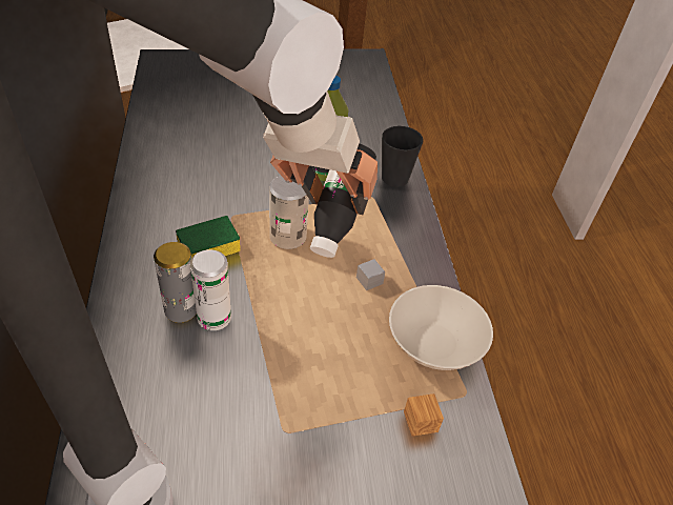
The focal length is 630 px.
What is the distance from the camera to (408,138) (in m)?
1.227

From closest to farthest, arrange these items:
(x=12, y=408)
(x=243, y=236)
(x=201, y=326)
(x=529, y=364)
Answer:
(x=12, y=408), (x=201, y=326), (x=243, y=236), (x=529, y=364)

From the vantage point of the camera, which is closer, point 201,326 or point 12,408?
point 12,408

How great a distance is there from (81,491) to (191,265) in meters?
0.325

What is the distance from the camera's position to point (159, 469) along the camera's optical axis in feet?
2.234

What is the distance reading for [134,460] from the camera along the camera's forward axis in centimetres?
65.6

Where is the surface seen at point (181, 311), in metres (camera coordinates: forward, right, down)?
(0.954, -0.237, 0.091)

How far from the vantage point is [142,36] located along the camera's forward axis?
2154 mm

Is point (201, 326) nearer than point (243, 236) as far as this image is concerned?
Yes

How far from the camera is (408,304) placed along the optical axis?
1000 millimetres

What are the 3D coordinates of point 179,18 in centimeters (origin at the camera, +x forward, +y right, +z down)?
(38.1, -9.6, -14.3)

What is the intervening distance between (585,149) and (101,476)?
197.6 cm

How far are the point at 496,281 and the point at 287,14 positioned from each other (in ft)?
5.859

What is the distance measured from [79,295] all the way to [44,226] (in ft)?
0.286

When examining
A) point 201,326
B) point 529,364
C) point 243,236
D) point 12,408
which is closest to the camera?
point 12,408

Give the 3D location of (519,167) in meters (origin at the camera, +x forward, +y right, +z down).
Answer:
(2.543, 0.724, -0.335)

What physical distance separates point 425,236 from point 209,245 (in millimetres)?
388

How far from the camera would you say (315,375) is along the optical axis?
93.1 centimetres

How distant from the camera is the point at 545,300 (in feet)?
6.791

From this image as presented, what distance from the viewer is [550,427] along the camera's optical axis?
69.00 inches

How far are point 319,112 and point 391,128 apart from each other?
69.7cm

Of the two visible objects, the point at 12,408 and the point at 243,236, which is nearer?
the point at 12,408

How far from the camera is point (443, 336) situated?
99.4cm
